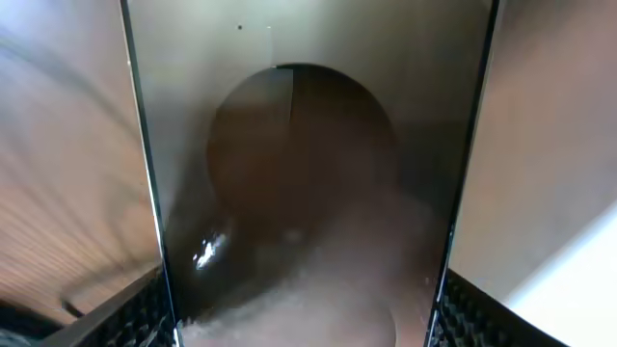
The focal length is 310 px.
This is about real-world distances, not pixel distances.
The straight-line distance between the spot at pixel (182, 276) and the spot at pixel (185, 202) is 0.9 inches.
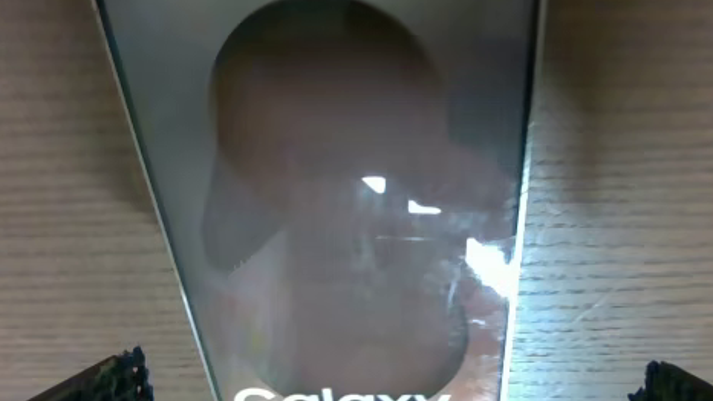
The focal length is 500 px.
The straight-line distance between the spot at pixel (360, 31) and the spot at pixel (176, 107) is 1.5 inches.
